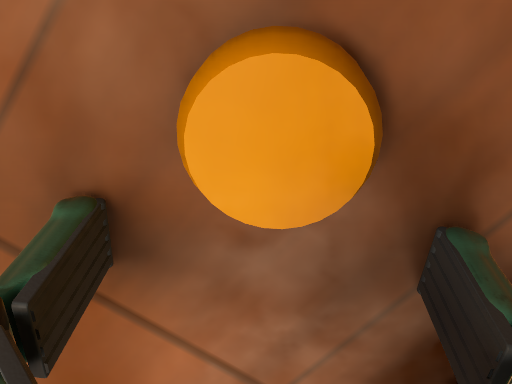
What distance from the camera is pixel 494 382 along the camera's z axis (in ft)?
0.32

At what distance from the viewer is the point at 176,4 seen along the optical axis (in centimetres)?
10.3

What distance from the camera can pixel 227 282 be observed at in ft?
0.47

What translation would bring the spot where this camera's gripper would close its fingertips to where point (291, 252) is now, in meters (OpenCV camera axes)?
(0.007, 0.003, 0.001)

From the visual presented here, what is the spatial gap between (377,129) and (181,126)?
0.04 metres

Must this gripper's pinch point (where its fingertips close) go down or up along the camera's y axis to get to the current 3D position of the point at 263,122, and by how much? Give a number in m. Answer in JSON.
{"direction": "up", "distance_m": 0.031}

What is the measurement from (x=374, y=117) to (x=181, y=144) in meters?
0.04

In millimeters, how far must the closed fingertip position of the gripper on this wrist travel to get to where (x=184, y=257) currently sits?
27

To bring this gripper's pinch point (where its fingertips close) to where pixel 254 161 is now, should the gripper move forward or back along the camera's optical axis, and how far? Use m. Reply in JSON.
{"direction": "back", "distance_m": 0.031}

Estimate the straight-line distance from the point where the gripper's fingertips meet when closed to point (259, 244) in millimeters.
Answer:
3

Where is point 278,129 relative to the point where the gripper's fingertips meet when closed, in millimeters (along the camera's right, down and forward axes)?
(2, -30, -35)

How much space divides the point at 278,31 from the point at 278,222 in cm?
4.6

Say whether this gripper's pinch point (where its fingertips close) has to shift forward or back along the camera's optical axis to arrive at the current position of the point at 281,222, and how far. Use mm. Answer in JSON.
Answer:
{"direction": "back", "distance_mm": 23}

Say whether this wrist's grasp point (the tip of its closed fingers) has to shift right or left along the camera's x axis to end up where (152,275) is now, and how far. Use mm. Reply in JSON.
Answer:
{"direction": "left", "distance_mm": 37}

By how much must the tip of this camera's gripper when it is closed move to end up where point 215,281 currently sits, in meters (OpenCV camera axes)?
(-0.017, 0.013, 0.008)

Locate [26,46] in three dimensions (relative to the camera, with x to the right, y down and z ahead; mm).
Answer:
(-57, -36, 110)

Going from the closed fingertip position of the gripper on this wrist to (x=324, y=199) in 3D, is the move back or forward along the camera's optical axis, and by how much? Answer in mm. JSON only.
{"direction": "back", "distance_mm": 27}

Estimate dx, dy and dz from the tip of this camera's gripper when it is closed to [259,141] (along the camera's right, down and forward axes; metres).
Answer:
(-0.003, -0.027, -0.034)

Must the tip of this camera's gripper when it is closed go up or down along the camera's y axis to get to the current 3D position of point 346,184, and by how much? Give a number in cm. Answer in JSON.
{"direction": "up", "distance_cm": 1.7}

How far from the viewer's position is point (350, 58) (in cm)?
10.0
